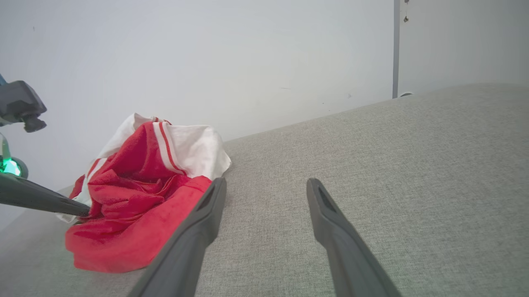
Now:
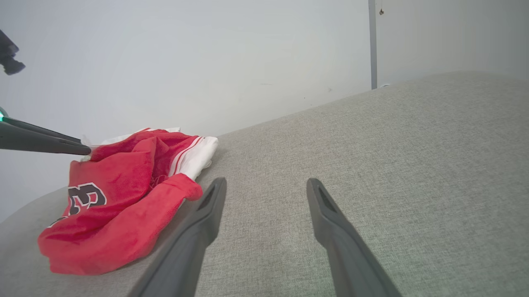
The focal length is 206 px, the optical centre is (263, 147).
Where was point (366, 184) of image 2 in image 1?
[395, 197]
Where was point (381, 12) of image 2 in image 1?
[405, 19]
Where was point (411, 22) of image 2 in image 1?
[436, 29]
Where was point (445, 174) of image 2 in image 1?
[478, 191]
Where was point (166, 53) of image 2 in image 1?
[188, 54]
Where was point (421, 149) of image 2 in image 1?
[452, 164]
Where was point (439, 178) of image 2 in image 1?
[473, 195]
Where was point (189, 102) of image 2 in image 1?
[207, 104]
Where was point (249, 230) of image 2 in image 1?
[274, 238]
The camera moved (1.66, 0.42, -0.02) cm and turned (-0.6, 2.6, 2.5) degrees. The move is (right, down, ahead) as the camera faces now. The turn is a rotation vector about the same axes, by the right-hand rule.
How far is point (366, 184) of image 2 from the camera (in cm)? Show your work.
Match in image 1: (395, 197)
Lens distortion: small
Corrected for the turn = (395, 197) rotated by (0.6, -2.6, -2.5) degrees = (384, 188)
Disparity in x = 384 − 366 = 18 px
Pixels from centre = 384 − 263 = 121 px
Depth = (focal length × move right − pixels from centre × move ahead) / disparity = (206 × 1.66 − 121 × (-0.02)) / 18 = (341.96 − (-2.42)) / 18 = 344.38 / 18 = 19.1 cm
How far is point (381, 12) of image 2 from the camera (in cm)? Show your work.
Match in image 1: (405, 19)
Lens distortion: small
Corrected for the turn = (405, 19) rotated by (0.6, -2.6, -2.5) degrees = (387, 14)
Disparity in x = 387 − 381 = 6 px, too small to triangulate
Estimated depth ≈ 48.4 cm
